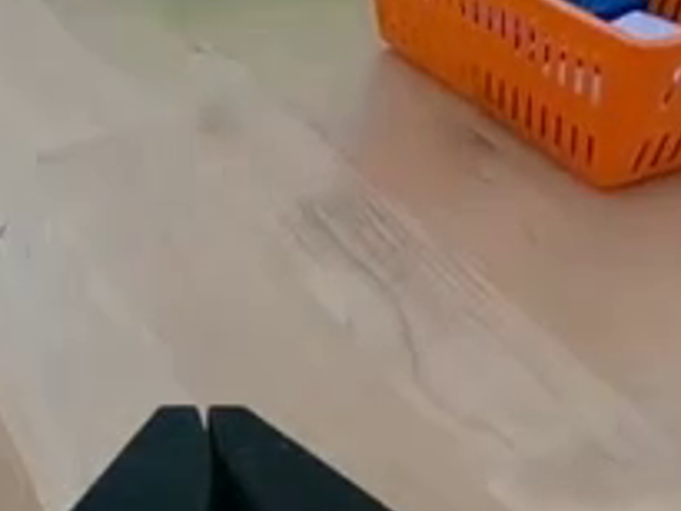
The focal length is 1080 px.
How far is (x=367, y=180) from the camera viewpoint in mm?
358

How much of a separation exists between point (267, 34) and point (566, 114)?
0.461 ft

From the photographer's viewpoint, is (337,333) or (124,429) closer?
(124,429)

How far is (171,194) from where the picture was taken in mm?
345

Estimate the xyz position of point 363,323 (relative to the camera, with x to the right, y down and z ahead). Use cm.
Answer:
(0.5, 1.8, 29.9)

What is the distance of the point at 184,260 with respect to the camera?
0.32 m

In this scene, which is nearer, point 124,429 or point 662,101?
point 124,429

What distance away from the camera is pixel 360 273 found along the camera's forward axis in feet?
1.04

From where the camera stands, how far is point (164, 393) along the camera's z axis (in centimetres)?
27.1

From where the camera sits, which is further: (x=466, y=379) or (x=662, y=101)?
(x=662, y=101)

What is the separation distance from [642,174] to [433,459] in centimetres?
13.8

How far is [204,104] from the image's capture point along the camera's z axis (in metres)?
0.39

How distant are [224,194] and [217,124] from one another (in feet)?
0.15

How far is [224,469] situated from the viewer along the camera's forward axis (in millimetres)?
88

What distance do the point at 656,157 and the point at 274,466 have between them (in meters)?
0.28

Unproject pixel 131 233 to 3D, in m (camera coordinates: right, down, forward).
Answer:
(-0.065, -0.007, 0.327)

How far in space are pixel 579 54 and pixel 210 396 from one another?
0.500ft

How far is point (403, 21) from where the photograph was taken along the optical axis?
0.41 metres

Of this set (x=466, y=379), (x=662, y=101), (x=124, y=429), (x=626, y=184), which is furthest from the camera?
(x=626, y=184)

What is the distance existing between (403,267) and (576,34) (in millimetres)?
85

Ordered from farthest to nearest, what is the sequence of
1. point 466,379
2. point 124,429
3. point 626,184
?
point 626,184, point 466,379, point 124,429

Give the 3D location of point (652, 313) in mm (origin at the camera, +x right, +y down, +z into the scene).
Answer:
(79, 16, 310)

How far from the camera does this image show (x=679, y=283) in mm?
321
